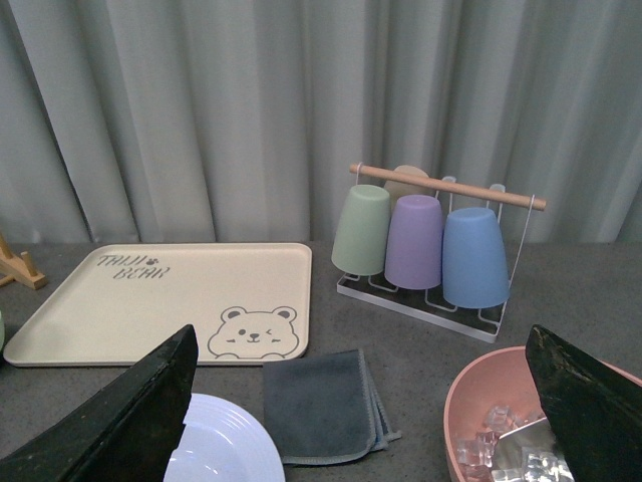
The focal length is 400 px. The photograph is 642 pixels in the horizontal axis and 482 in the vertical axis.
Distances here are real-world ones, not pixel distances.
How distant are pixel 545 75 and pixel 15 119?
0.835 metres

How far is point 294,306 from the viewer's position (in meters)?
0.574

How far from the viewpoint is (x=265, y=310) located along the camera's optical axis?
567 millimetres

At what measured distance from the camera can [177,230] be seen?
0.726 m

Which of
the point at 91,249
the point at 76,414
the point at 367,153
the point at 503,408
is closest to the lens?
the point at 76,414

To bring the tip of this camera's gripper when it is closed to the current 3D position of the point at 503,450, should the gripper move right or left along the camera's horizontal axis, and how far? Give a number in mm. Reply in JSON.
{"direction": "right", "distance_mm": 143}

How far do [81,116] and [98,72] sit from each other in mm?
73

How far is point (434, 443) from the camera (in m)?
0.389

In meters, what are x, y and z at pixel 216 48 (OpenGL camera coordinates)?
(-0.152, 0.284, -0.573)

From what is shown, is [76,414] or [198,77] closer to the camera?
[76,414]

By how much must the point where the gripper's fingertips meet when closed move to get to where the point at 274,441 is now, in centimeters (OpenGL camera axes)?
(-5.4, -16.9, -29.0)

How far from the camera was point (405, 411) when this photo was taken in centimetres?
42.2

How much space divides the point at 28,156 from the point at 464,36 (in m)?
0.723

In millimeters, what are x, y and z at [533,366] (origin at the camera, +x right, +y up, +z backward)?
(52, -30, -98)

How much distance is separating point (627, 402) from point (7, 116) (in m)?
0.804

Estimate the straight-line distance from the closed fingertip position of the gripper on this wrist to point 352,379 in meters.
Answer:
0.370

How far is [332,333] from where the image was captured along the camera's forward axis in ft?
1.736

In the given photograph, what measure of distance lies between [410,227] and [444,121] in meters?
0.281

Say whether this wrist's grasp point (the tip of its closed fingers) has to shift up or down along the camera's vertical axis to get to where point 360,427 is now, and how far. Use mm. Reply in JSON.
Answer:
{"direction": "down", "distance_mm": 159}

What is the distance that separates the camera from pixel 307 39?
23.21 inches

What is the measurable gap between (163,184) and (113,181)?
88 millimetres

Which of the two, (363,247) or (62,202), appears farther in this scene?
(62,202)

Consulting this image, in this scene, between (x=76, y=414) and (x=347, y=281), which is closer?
(x=76, y=414)

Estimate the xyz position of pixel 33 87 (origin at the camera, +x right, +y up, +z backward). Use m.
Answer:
(-0.441, 0.242, -0.606)

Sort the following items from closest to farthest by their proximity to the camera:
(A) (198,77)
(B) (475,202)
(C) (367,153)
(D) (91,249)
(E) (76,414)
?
(E) (76,414) → (B) (475,202) → (A) (198,77) → (C) (367,153) → (D) (91,249)

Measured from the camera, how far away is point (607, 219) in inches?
28.01

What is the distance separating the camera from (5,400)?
0.445m
